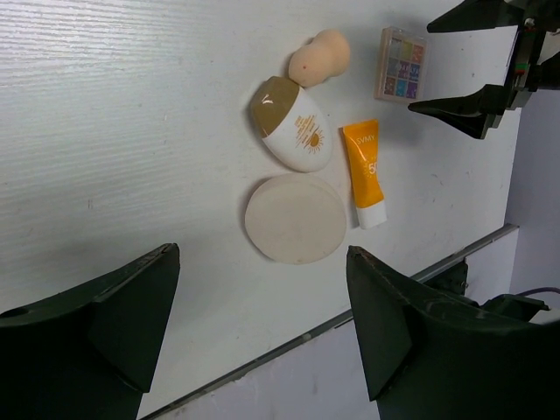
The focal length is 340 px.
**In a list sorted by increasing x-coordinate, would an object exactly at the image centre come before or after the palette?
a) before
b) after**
a)

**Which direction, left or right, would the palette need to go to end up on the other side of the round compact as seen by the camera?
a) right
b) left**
b)

